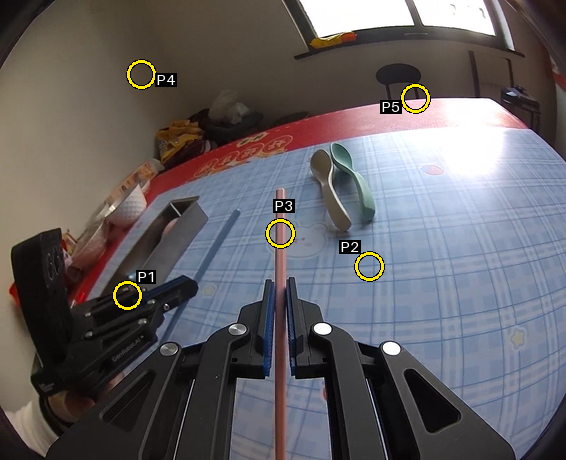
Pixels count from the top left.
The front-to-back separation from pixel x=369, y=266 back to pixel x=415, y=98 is 66.4 cm.
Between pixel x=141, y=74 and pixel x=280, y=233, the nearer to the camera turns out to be pixel x=280, y=233.
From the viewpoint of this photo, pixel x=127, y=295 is 16.3 cm away.
